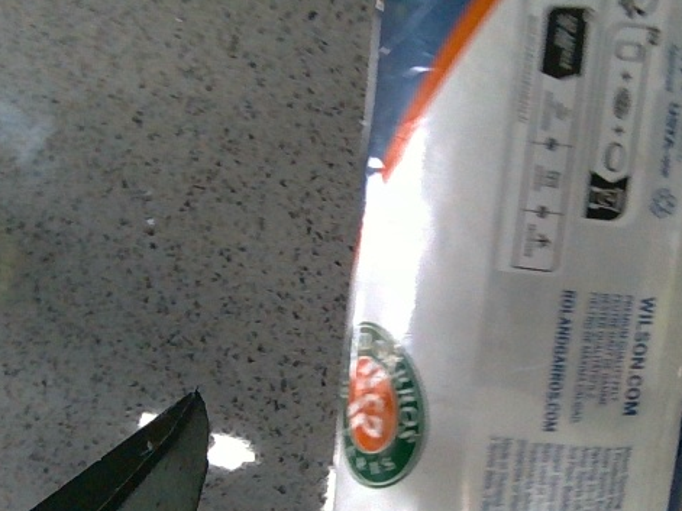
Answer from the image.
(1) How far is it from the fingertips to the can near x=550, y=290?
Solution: roughly 3.2 centimeters
